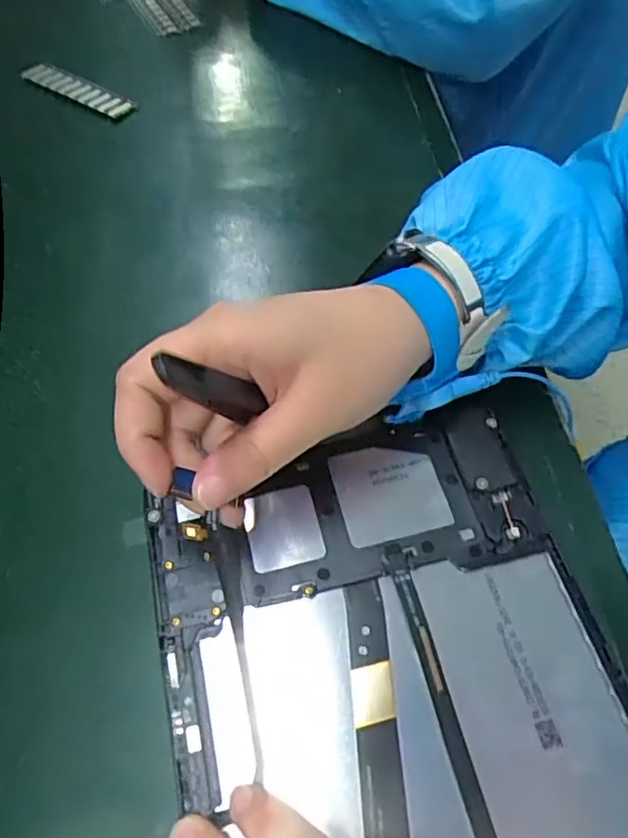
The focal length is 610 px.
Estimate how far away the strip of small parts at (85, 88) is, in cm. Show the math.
Endpoints: (27, 67), (130, 113)
True size ≈ 8.1 cm
Apparent size = sqrt((130 - 27)^2 + (113 - 67)^2) = 113 px
Depth = focal length * true size / apparent size = 610 * 8.1 / 113 = 43.7 cm
